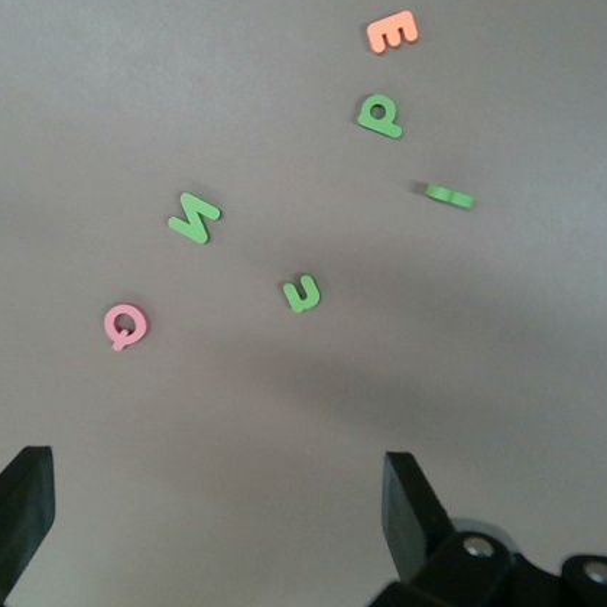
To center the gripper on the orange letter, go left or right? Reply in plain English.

The orange letter is positioned to the gripper's right.

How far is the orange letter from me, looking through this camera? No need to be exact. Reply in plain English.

The depth of the orange letter is 0.39 m.

